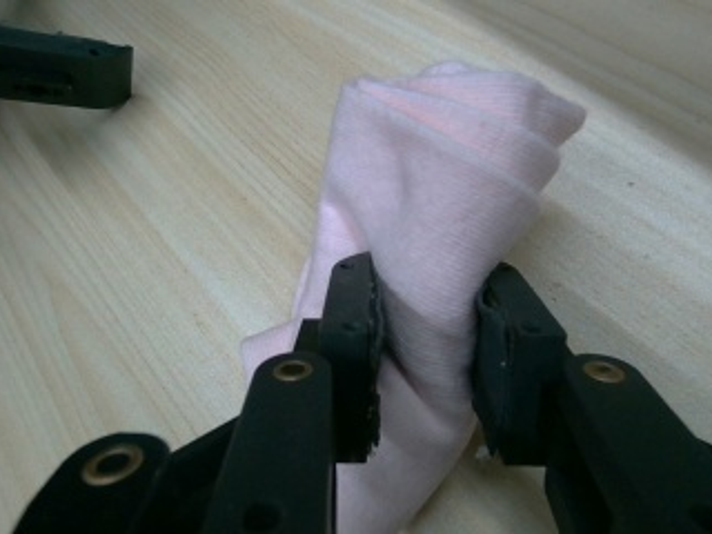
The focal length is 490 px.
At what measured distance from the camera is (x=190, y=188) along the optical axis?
0.156 metres

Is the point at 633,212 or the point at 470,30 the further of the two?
the point at 470,30

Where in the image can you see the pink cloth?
[443,210]

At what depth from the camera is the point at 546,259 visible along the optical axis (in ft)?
0.370

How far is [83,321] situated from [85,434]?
0.114 ft

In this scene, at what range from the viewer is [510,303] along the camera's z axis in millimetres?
77

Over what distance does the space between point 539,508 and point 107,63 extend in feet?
0.576

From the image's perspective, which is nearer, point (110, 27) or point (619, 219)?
point (619, 219)

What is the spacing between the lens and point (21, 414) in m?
0.153

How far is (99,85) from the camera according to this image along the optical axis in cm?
16.2

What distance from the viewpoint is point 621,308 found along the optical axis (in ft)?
0.342

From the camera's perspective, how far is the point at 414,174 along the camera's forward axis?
0.085 meters

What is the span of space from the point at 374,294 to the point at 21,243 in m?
0.150

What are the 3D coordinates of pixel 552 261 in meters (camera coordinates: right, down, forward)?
(0.047, -0.001, 0.112)

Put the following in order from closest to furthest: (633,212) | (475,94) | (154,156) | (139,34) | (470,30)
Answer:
(475,94)
(633,212)
(470,30)
(154,156)
(139,34)

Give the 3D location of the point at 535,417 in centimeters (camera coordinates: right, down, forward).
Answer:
(2.7, 2.2, 7.1)

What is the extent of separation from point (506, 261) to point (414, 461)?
53 millimetres

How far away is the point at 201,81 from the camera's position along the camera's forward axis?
0.167 meters
